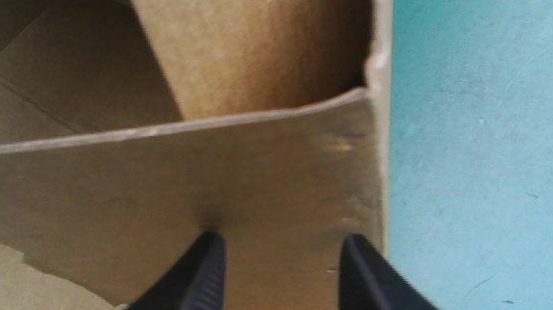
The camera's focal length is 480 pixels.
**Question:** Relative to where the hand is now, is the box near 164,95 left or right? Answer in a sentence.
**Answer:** For alignment with the box near 164,95, the direction of travel is left.

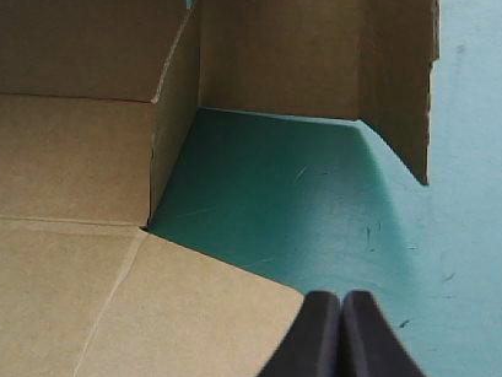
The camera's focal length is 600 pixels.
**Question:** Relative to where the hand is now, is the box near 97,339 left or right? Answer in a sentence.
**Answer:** For alignment with the box near 97,339, the direction of travel is left.

